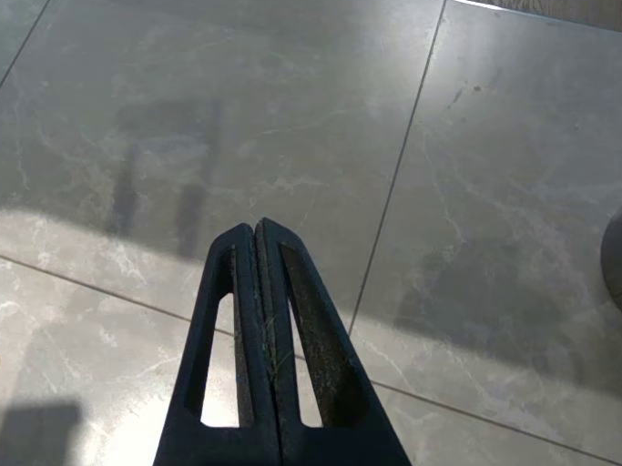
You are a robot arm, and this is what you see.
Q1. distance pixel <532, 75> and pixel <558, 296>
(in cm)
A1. 31.8 cm

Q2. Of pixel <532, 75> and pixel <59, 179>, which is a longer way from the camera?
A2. pixel <532, 75>

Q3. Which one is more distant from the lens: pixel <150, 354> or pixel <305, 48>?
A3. pixel <305, 48>

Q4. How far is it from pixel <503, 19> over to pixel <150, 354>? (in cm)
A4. 68.7 cm

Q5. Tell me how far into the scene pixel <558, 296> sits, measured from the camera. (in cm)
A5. 75.0 cm

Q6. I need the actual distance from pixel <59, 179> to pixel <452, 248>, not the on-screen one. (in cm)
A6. 51.9 cm

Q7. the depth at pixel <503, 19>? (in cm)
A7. 91.6 cm

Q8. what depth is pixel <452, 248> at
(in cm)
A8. 76.1 cm

